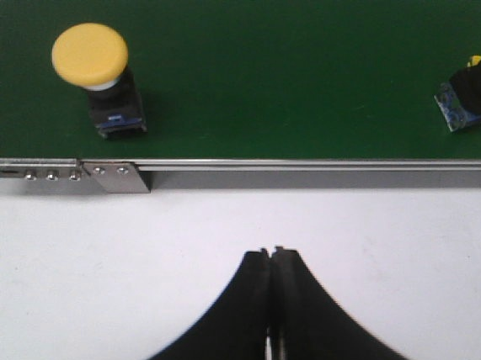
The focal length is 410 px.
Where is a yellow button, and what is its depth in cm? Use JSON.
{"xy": [88, 50], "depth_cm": 22.7}
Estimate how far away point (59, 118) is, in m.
0.284
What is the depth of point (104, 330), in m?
0.309
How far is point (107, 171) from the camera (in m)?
0.289
